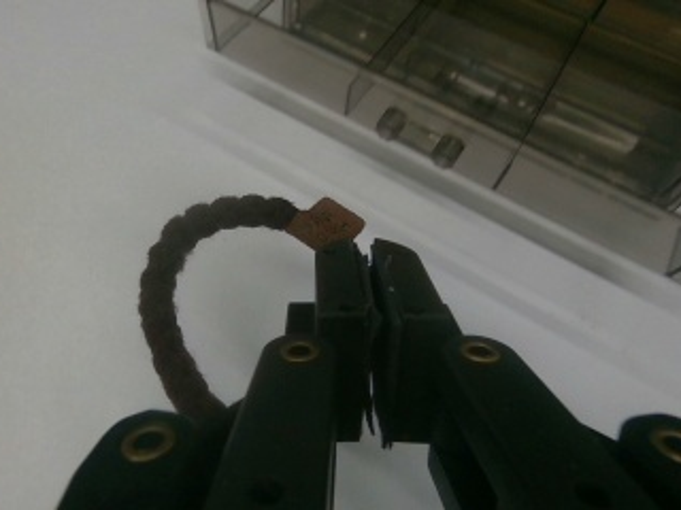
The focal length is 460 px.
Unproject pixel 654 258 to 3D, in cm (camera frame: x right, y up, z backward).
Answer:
(11.8, -0.1, -18.0)

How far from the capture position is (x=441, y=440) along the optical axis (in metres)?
0.076

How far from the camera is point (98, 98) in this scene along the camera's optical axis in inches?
9.42

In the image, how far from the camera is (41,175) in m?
0.212

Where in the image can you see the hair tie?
[169,287]

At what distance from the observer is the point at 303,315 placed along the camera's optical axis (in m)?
0.093

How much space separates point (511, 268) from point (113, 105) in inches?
8.56

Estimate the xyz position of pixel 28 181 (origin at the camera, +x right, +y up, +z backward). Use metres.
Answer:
(-0.147, 0.035, -0.210)

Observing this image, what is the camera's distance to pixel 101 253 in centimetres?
19.6

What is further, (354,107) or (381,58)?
(381,58)

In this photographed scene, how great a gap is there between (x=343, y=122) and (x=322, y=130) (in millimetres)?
13

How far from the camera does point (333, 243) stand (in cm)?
11.2

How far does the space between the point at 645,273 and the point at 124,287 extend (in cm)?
23.7

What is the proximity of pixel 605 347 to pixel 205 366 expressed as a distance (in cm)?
16.7

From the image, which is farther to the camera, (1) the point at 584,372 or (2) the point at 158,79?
(2) the point at 158,79

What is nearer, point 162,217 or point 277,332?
point 277,332

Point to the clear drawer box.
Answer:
(545, 105)

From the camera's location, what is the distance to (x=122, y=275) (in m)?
0.193

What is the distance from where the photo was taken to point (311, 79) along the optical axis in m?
0.199
